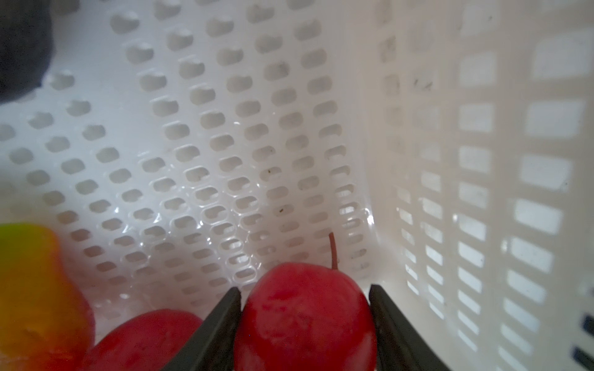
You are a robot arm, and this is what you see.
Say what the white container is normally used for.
It is normally used for holding and storing things.
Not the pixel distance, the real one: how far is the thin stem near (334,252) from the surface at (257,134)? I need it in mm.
72
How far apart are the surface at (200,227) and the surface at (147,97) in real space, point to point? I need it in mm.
59
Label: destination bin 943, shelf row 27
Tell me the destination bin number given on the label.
Bin 943
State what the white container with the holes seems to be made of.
It seems to be made of plastic.
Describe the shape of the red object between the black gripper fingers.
It is rounded, roughly like a ball.
